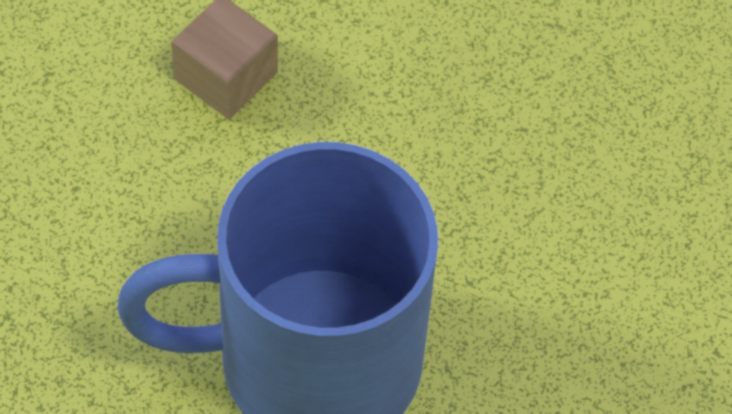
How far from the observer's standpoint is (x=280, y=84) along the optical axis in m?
0.98

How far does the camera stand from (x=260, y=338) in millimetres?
834

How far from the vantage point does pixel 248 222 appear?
868 millimetres

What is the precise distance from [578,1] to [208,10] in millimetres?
157

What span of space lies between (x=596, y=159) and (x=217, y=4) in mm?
163

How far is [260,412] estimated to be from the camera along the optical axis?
88.9 centimetres

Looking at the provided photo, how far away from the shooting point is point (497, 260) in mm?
941

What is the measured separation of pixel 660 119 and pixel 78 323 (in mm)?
248

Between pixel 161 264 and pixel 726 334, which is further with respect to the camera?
pixel 726 334

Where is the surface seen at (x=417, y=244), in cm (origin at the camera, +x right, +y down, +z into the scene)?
(1.8, 1.3, 86.6)

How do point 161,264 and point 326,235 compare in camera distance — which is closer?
point 161,264

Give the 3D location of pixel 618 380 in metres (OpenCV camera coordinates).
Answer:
(0.096, 0.066, 0.917)

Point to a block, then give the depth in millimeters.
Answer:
(224,57), 947 millimeters

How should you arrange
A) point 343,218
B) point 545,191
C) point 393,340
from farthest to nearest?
point 545,191
point 343,218
point 393,340

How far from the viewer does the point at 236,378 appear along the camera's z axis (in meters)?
0.89

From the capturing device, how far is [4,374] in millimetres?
910

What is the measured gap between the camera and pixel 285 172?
858 millimetres

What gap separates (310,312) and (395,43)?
0.427 feet
